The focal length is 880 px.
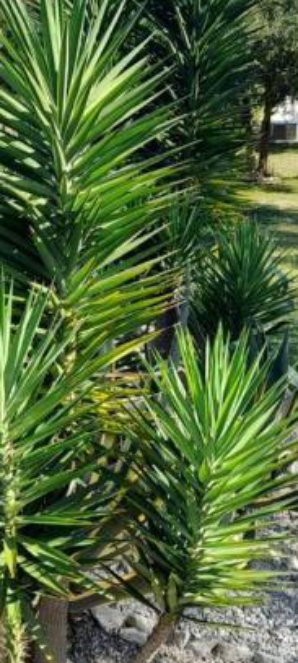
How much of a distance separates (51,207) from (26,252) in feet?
0.88

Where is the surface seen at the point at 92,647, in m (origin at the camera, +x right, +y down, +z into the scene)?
(-0.27, 1.53, 4.30)

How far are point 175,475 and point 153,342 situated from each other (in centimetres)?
243

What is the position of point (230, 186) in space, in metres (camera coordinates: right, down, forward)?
(0.43, -0.77, 4.58)

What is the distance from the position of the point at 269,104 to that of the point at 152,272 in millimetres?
15729

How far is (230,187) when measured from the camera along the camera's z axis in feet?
15.2

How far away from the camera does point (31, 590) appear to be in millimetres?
2976

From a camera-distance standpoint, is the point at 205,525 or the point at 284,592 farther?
the point at 284,592

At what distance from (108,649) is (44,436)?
2015mm

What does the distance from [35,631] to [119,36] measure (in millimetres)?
2128

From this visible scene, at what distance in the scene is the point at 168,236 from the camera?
4102 millimetres

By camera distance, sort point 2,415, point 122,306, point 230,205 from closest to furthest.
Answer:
point 2,415, point 122,306, point 230,205

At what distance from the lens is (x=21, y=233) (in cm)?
313

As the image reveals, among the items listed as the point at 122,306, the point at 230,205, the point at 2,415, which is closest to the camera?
the point at 2,415

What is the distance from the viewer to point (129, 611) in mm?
4582

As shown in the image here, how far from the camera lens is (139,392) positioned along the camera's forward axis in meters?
3.14

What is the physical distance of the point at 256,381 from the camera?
3.15 meters

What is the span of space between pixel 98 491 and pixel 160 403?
0.39m

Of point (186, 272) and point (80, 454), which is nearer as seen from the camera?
point (80, 454)

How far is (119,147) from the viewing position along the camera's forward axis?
3.00 m

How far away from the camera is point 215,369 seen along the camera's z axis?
2.86m

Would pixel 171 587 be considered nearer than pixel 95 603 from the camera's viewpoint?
Yes

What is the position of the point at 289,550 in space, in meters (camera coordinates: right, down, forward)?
(0.88, 1.36, 5.46)
